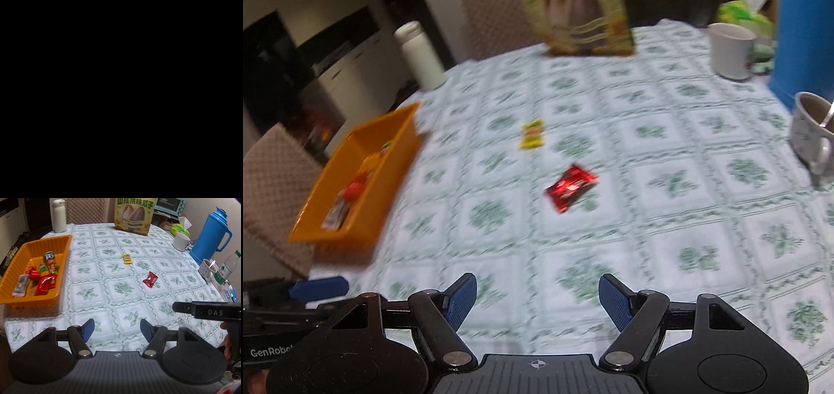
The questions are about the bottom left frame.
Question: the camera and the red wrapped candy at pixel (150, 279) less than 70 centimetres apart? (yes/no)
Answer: yes

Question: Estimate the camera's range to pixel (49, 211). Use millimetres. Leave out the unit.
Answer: 1780

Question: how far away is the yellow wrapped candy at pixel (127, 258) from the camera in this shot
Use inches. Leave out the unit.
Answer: 14.6

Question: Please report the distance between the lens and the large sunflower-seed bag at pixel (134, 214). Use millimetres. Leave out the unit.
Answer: 448

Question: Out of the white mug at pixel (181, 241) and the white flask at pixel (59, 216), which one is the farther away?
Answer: white mug

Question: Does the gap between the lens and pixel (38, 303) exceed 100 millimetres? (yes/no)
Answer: yes

